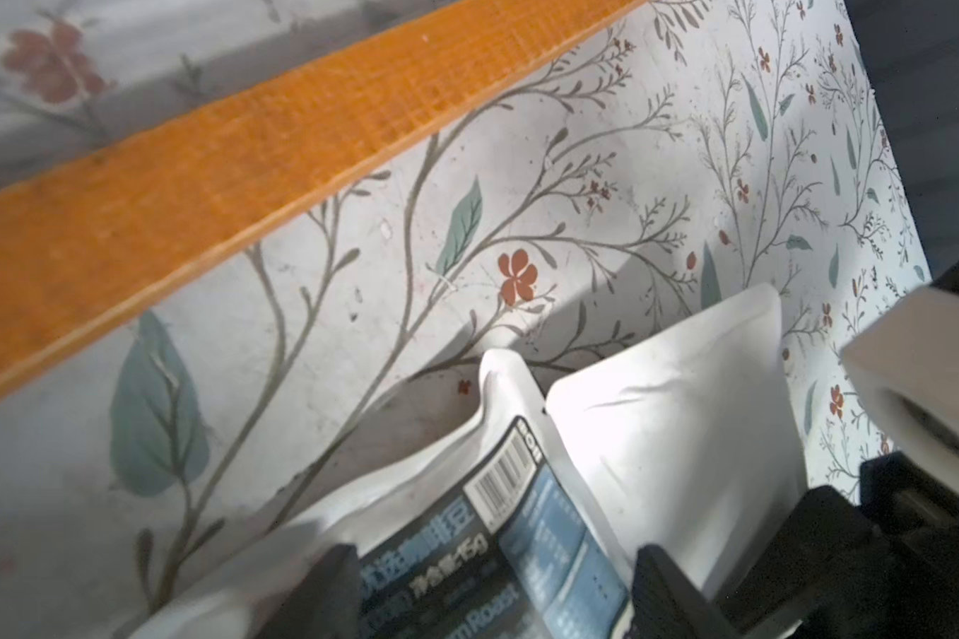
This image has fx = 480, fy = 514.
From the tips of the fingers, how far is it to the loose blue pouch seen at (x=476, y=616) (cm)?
2.1 cm.
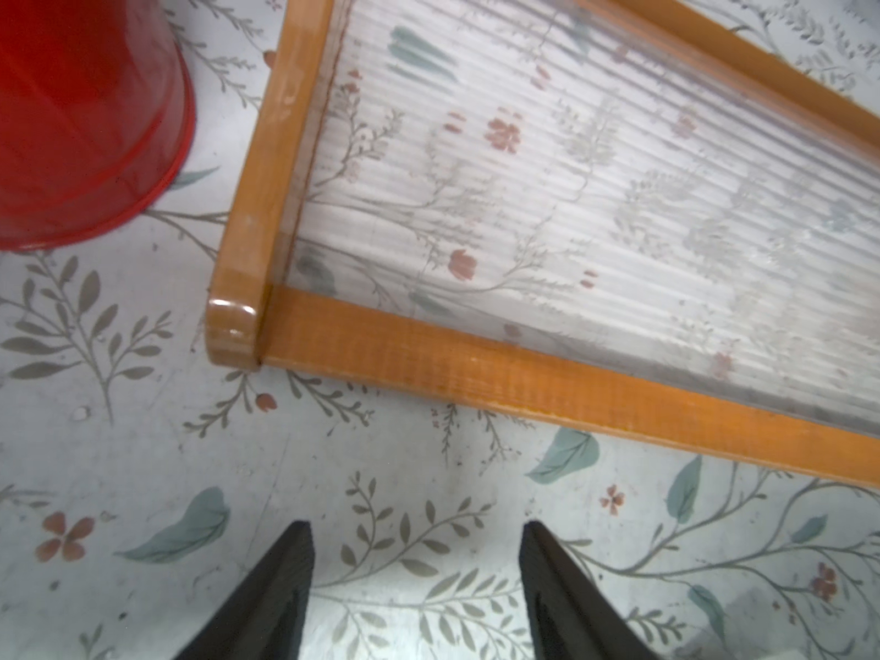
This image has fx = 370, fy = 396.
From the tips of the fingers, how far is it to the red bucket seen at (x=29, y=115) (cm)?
12.1 cm.
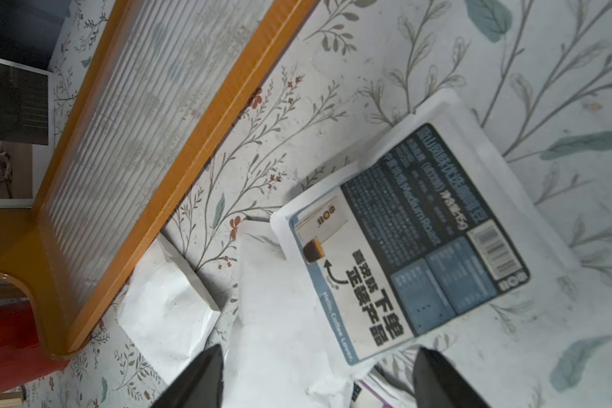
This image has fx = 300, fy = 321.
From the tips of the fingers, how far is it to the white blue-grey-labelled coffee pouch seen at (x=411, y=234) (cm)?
7.3 cm.
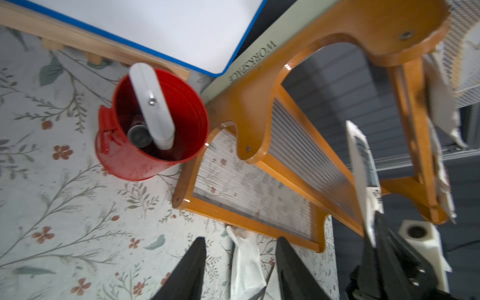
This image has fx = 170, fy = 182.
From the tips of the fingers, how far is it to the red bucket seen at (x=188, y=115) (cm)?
17.3 cm.
